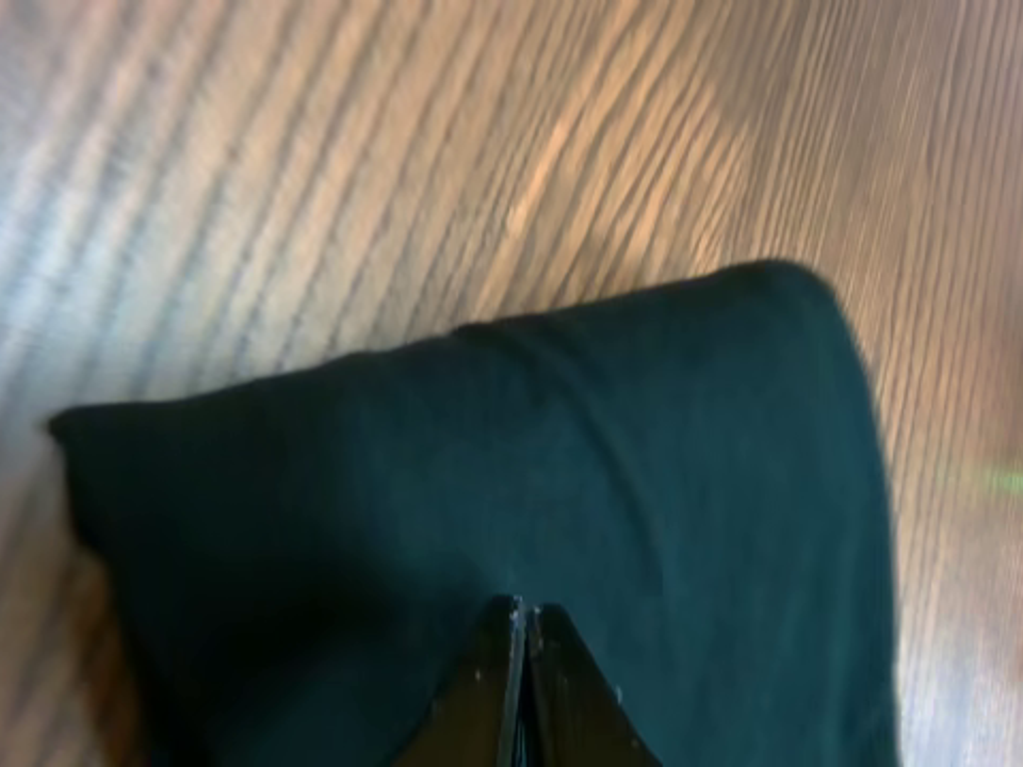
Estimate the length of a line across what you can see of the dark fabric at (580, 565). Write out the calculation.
Physical size ≈ 17.5 cm
Opposite edges: (130, 662), (888, 499)
Size in pixels = √((888 − 130)² + (662 − 499)²) = 775 px
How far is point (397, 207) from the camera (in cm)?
17.0
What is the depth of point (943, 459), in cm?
29.3
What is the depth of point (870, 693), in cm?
18.1
